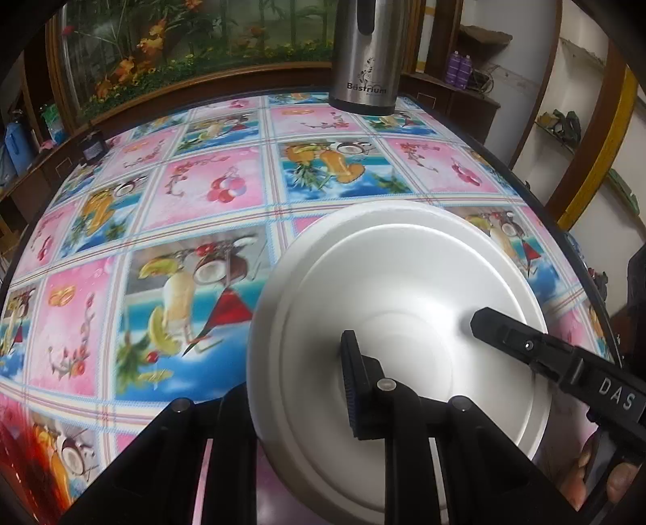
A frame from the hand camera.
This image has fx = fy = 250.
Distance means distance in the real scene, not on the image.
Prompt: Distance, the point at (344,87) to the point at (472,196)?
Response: 278 millimeters.

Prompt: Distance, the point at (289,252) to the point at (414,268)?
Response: 77 millimeters.

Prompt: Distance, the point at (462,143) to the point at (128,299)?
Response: 503 millimeters.

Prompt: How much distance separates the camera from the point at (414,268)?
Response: 137 millimeters.

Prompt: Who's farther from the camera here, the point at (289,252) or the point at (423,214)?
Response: The point at (423,214).

